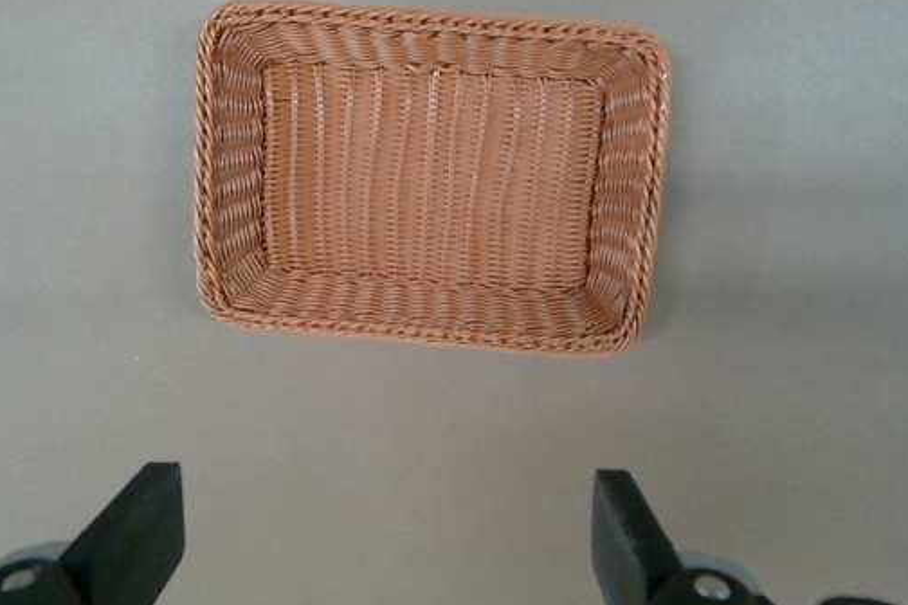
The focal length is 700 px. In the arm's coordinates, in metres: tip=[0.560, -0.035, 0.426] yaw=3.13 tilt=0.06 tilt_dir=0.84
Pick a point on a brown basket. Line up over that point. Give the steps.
Brown basket: pixel (417, 173)
Going straight down, the gripper lands at: (441, 249)
Offset right in the picture ≈ -0.019 m
Offset up in the picture ≈ 0.064 m
Picture right, in the arm's axes = (cos(yaw), sin(yaw)) = (cos(3.13), sin(3.13)) = (-1.000, 0.012)
Picture up, in the arm's axes = (-sin(yaw), cos(yaw)) = (-0.012, -1.000)
Move = offset right × picture right + offset up × picture up = -0.019 × (-1.000, 0.012) + 0.064 × (-0.012, -1.000) = (0.018, -0.064) m
Target = tip + move = (0.560, -0.035) + (0.018, -0.064) = (0.578, -0.099) m
Length of the move = √(0.018² + (-0.064)²) = 0.066 m
Lined up before the move (within 0.02 m)? 0.066 ≥ 0.02, so no
